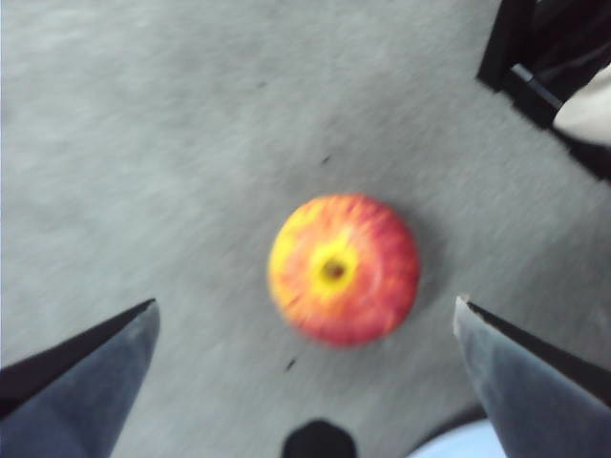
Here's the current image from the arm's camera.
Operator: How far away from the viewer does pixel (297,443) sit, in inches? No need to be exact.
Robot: 9 inches
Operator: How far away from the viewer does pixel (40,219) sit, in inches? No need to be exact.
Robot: 12 inches
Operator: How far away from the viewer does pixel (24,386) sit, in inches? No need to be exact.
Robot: 3 inches
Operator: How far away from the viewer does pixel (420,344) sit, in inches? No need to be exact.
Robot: 9 inches
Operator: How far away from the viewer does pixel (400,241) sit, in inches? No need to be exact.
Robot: 7 inches
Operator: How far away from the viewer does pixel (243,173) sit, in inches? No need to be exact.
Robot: 11 inches
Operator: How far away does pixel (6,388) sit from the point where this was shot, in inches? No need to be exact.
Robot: 3 inches
